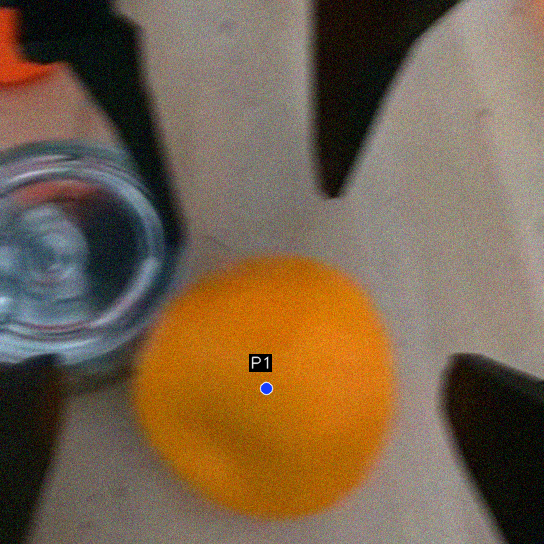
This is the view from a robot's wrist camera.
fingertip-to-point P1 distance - 27mm.
